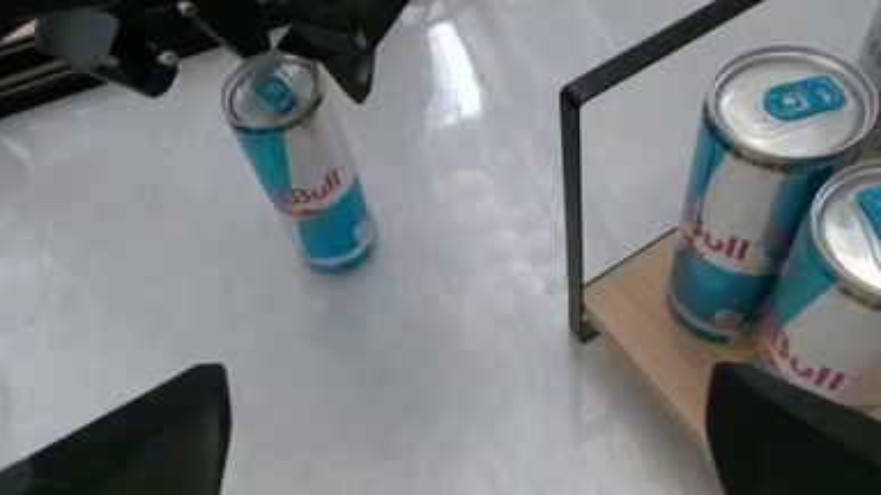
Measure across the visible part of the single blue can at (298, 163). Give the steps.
Actual span ≈ 5.0 cm
Endpoints: (260, 183), (346, 140)
Span in the image = √((346 − 260)² + (183 − 140)²) = 96 px
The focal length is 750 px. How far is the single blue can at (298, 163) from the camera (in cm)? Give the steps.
Distance = focal length × actual span / span in the image = 750 × 5.0 / 96 = 39.1 cm
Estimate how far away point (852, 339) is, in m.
0.23
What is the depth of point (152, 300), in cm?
48.4
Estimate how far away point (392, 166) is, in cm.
50.3
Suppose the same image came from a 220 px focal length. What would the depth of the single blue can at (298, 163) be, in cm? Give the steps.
Distance = focal length × actual span / span in the image = 220 × 5.0 / 96 = 11.5 cm
